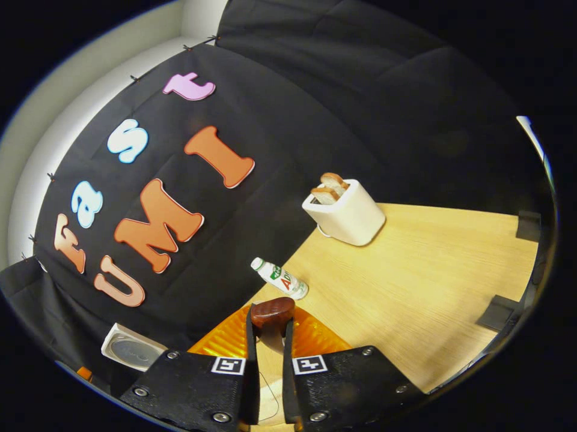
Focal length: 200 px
* **depth reading for the point at 411,186:** 785mm
* **farthest of the point at 133,245 and the point at 269,272:** the point at 133,245
* **estimated depth of the point at 338,230:** 499mm
* **estimated depth of the point at 220,87:** 658mm
